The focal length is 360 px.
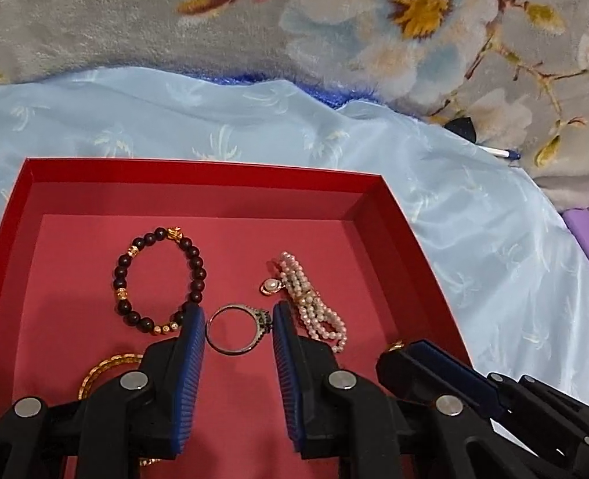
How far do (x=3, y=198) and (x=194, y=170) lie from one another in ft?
0.46

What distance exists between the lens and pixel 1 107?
0.22 m

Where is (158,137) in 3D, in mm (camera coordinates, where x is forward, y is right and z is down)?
(242, -99, -75)

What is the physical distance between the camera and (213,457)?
0.490 ft

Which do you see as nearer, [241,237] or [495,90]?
[241,237]

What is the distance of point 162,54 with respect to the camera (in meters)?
0.29

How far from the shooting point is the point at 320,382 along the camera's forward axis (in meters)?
0.08

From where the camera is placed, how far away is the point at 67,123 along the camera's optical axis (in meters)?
0.23

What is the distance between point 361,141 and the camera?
29.6cm

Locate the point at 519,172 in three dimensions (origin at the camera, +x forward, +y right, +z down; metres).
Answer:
(0.416, 0.315, -0.085)

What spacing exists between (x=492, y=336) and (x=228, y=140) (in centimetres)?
26.7

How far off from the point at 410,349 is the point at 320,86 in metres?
0.29

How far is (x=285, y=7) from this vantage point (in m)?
0.27

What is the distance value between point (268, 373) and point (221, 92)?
247 millimetres

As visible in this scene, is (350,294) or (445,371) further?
(350,294)

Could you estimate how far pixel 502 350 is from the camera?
0.26 meters

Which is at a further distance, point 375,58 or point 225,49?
point 375,58
